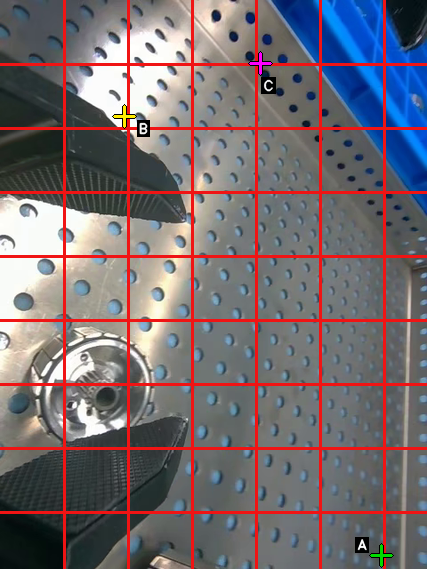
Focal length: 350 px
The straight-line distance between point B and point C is 125 mm.
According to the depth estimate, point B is 186 mm from the camera.
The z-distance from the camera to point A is 247 mm.
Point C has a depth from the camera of 252 mm.
